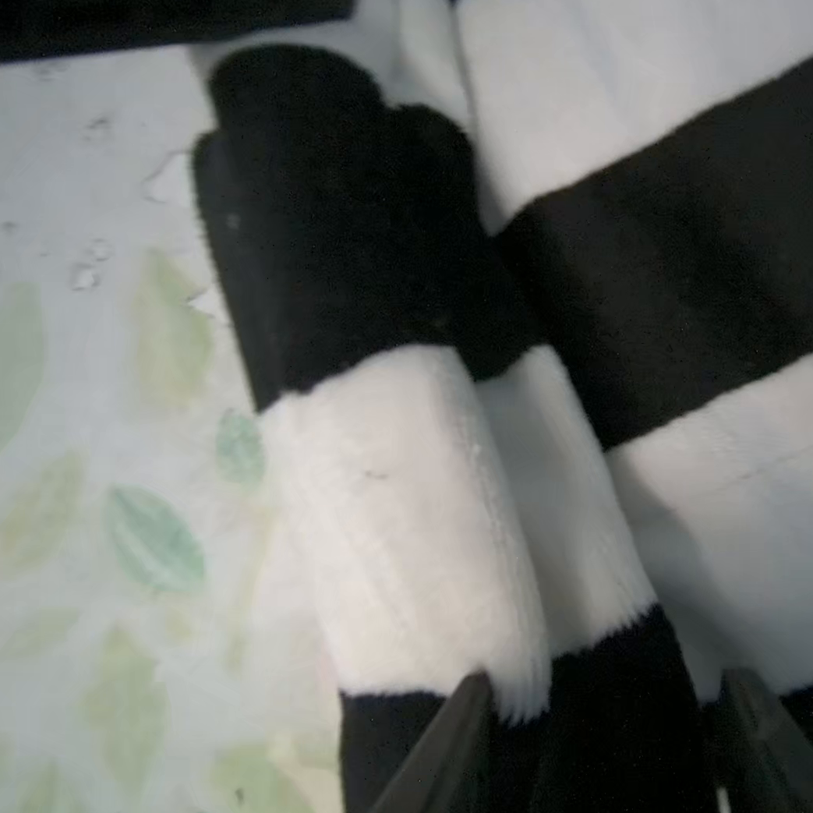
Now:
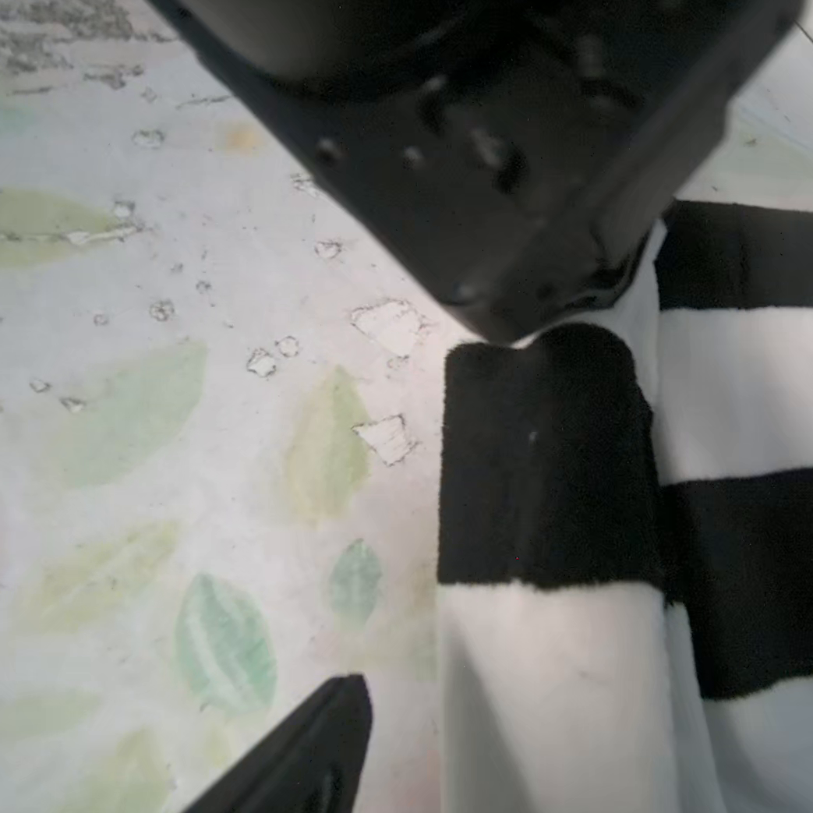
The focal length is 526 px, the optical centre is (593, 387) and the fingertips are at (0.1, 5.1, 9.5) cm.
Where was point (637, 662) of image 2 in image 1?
[424, 440]
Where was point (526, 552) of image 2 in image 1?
[279, 357]
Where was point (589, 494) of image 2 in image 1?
[306, 261]
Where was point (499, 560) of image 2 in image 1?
[267, 376]
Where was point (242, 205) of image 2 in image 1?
[6, 128]
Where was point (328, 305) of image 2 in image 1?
[119, 190]
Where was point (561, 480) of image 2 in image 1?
[273, 257]
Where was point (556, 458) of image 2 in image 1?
[262, 232]
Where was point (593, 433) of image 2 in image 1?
[283, 178]
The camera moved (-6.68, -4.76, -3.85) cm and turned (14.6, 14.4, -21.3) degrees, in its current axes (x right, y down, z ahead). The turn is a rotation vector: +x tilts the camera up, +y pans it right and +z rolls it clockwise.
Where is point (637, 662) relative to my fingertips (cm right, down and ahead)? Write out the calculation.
Match in image 1: (424, 440)
Lens distortion: small
Corrected for the turn = (424, 440) rotated by (-14.6, -14.4, 21.3) degrees = (214, 489)
Disparity in x = 214 - 637 = -423 px
Pixels from centre = 214 - 593 = -379 px
Depth = (focal length * move right - pixels from centre * move ahead) / disparity = (526 * (-6.68) - (-379) * (-3.85)) / (-423) = (-3513.68 - 1459.15) / (-423) = -4972.83 / (-423) = 11.8 cm
Right of the camera ~ 1.0 cm
Down from the camera ~ 5.7 cm
From the fingertips = (right, down, depth) - fingertips = (1.0, 5.7, 11.8) - (0.1, 5.1, 9.5) = (0.9, 0.6, 2.3) cm
If I closed now, would that point be between the fingertips? no
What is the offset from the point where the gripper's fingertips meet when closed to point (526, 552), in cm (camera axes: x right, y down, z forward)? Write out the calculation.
Match in image 1: (279, 357)
Lens distortion: small
Corrected for the turn = (279, 357) rotated by (-14.6, -14.4, 21.3) degrees = (87, 334)
Disparity in x = 87 - 526 = -439 px
Pixels from centre = 87 - 593 = -506 px
Depth = (focal length * move right - pixels from centre * move ahead) / disparity = (526 * (-6.68) - (-506) * (-3.85)) / (-439) = (-3513.68 - 1948.1) / (-439) = -5461.78 / (-439) = 12.4 cm
Right of the camera ~ -1.6 cm
Down from the camera ~ 3.6 cm
From the fingertips = (right, down, depth) - fingertips = (-1.6, 3.6, 12.4) - (0.1, 5.1, 9.5) = (-1.7, -1.5, 2.9) cm
If I closed now, would that point be between the fingertips? no
